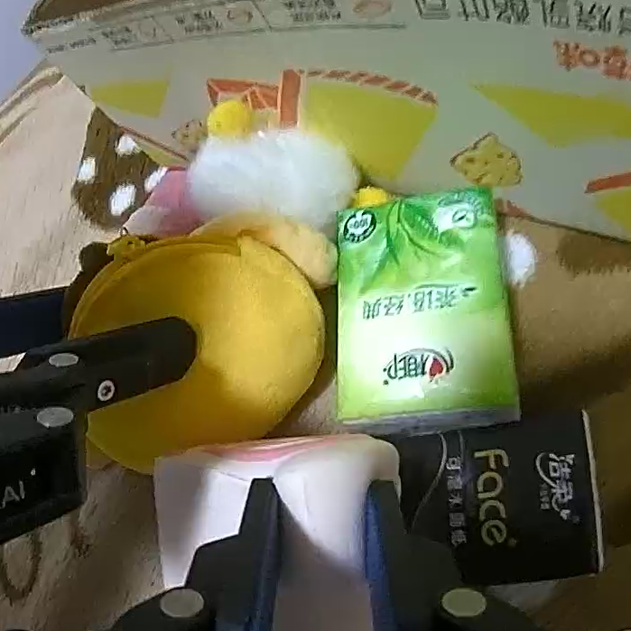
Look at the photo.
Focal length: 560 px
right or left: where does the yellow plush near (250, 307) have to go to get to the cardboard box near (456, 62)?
Right
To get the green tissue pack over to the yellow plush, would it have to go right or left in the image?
Left
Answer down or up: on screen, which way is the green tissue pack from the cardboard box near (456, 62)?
Down
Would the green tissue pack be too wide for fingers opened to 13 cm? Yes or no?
No
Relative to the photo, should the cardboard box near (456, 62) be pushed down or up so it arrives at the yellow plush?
Down
